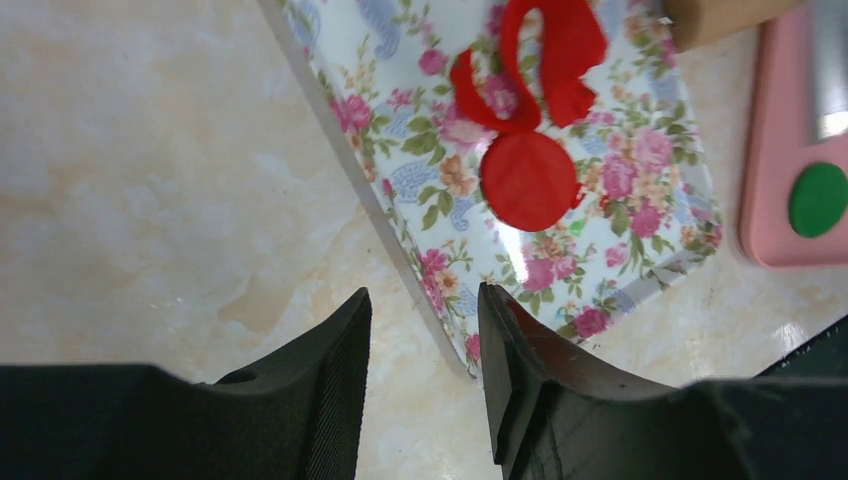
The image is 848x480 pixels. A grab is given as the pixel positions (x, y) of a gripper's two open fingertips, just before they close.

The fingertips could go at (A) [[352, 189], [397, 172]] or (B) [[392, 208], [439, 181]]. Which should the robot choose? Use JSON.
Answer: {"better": "A", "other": "finger_hits_object"}

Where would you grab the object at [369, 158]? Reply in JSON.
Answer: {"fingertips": [[373, 237], [421, 211]]}

